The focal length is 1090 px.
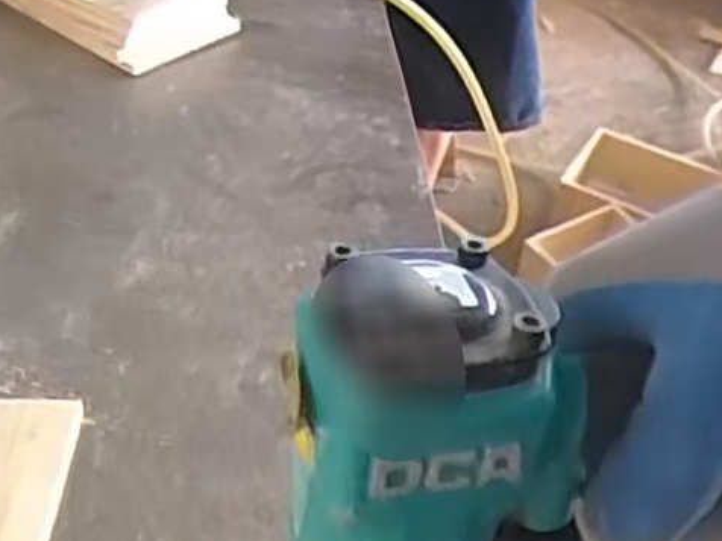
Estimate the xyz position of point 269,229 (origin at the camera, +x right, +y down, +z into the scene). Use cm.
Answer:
(-6.5, -2.9, 76.8)

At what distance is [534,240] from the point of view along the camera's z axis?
5.901 ft

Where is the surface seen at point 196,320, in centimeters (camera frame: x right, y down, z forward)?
(-10.3, 3.1, 68.0)

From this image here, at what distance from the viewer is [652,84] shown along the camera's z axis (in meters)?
2.471

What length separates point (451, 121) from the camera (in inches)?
62.72

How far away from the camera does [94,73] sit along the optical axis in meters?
0.936

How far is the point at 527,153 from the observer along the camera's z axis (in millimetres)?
2266

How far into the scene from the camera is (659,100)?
2418 mm

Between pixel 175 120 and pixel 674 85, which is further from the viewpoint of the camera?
pixel 674 85

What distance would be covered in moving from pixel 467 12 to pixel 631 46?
1209 millimetres

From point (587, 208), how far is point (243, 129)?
117.4cm

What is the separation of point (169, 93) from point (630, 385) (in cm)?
64.7

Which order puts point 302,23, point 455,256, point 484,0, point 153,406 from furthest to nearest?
point 484,0 → point 302,23 → point 153,406 → point 455,256

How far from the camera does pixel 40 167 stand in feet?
2.650

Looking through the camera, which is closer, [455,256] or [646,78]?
[455,256]

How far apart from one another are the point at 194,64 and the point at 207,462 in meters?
0.433

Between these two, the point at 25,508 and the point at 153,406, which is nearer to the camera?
the point at 25,508

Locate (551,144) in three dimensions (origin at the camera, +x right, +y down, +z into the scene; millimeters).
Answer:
(401, -265, 2289)

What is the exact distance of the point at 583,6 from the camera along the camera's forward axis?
276.0 centimetres

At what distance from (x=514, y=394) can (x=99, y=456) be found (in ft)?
1.263

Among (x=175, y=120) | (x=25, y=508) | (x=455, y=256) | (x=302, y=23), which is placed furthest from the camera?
(x=302, y=23)

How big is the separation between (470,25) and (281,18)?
1.892 feet

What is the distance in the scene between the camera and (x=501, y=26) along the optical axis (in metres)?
1.538
